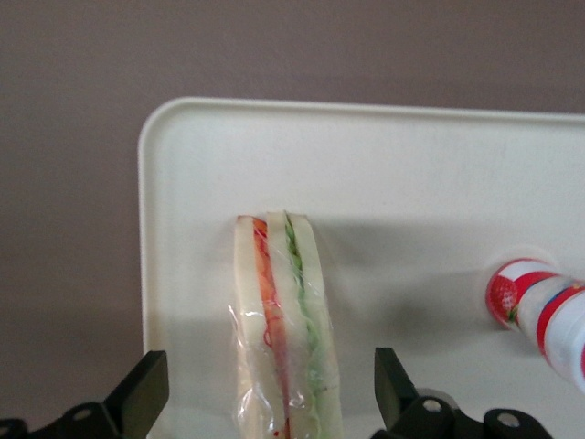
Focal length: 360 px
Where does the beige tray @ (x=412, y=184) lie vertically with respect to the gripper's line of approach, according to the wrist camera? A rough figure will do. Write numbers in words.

up by seven centimetres

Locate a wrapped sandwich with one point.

(x=282, y=319)

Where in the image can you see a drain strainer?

not in view

